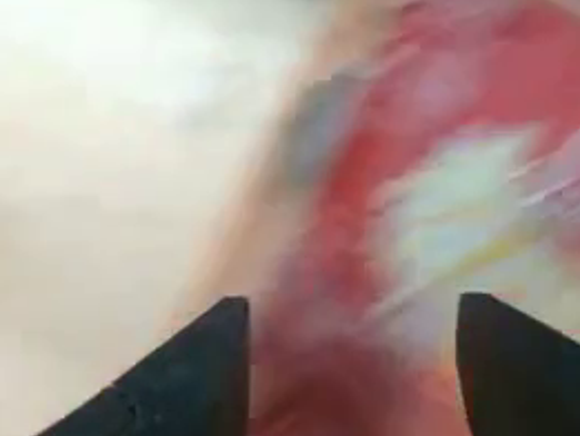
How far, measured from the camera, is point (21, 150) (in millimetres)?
253

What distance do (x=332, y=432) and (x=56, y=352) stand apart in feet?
0.368

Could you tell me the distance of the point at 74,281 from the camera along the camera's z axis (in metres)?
0.249

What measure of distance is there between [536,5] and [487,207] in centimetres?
4.9

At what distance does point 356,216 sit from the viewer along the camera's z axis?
179mm

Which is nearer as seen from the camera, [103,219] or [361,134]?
[361,134]

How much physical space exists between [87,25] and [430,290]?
15.5 cm

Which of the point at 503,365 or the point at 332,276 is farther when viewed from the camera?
the point at 332,276

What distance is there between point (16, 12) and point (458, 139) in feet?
0.559

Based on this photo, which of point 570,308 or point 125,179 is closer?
point 570,308

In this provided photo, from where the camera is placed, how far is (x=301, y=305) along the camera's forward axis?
0.181 metres

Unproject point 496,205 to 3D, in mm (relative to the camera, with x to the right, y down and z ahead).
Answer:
(49, -3, 173)

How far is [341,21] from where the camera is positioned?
0.581 ft

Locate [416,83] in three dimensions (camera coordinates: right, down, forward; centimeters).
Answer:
(3.1, -3.3, 17.5)

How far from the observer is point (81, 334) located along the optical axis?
24.8 cm

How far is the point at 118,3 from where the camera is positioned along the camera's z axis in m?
0.250

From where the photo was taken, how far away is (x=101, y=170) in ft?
0.817

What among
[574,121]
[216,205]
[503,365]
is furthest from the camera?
[216,205]

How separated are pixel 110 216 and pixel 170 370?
0.583 ft

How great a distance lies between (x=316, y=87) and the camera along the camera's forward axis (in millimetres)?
177

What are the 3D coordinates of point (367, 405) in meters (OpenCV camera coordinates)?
(0.019, 0.047, 0.182)

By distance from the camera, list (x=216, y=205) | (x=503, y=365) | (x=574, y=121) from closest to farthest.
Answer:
(x=503, y=365)
(x=574, y=121)
(x=216, y=205)
